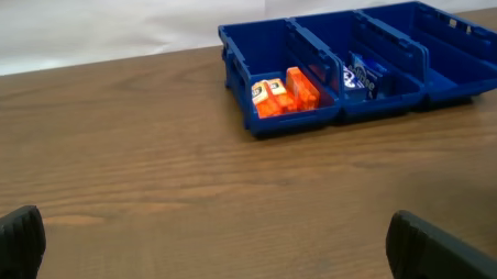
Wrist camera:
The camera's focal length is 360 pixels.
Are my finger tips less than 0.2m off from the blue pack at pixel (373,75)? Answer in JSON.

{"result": false}

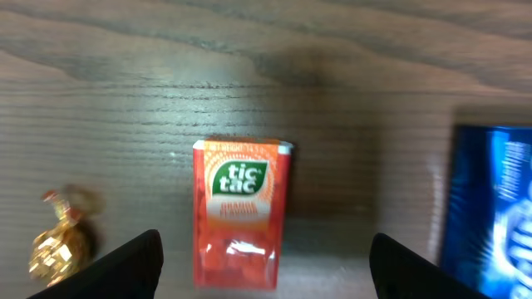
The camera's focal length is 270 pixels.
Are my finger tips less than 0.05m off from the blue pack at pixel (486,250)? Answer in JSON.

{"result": false}

